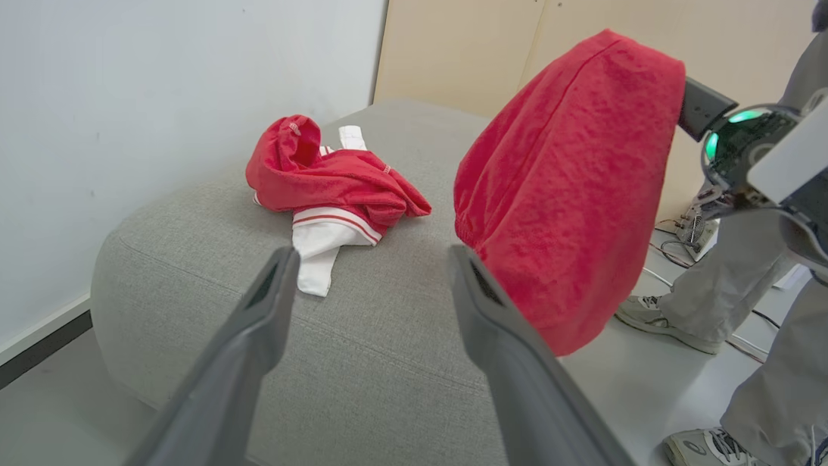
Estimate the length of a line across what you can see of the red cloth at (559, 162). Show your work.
Real size: about 12.5 cm
Edges: (498, 114), (650, 233)
Size in the image = sqrt((650 - 498)^2 + (233 - 114)^2) = 193 px
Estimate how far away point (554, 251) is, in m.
0.216
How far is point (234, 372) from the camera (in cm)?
6.9
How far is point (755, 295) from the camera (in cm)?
74.2
